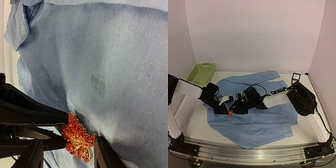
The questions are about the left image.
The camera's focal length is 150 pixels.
the brooch located at <76, 137> offset from fingertips along pointing direction: 0.008 meters
